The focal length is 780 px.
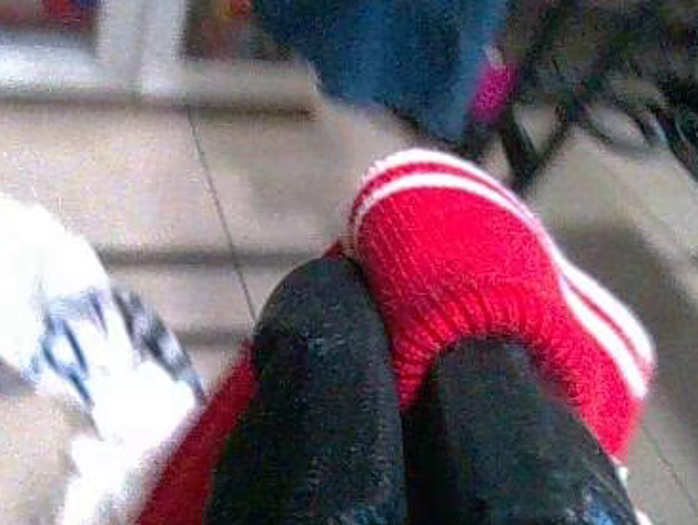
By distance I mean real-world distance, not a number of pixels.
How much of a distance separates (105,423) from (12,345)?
0.143 m

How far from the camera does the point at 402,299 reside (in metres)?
0.074

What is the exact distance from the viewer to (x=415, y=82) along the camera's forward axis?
0.749 meters

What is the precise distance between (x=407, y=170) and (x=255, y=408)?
0.124ft

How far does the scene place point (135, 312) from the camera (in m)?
0.912

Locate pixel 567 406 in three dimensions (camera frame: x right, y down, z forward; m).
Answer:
(0.019, 0.012, 0.068)

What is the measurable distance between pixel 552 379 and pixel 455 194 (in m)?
0.024

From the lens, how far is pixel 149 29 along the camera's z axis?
1.121m

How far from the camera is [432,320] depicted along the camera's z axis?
0.233 ft

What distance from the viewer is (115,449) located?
80.5cm

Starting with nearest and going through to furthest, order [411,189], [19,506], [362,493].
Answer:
1. [362,493]
2. [411,189]
3. [19,506]

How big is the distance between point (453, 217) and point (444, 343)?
1.6 cm

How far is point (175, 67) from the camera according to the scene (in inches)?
46.82

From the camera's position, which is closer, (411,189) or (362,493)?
(362,493)

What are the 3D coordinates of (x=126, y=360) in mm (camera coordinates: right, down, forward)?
(-249, 109, 865)

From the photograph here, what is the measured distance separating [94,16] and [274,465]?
4.019ft

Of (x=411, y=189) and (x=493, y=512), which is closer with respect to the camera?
(x=493, y=512)

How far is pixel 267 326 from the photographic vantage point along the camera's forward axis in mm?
76

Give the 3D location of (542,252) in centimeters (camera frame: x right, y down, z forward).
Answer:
(2.0, -0.1, 8.1)

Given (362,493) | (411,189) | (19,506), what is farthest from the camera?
(19,506)

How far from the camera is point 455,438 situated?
0.208 ft

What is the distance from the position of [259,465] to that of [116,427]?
813 millimetres
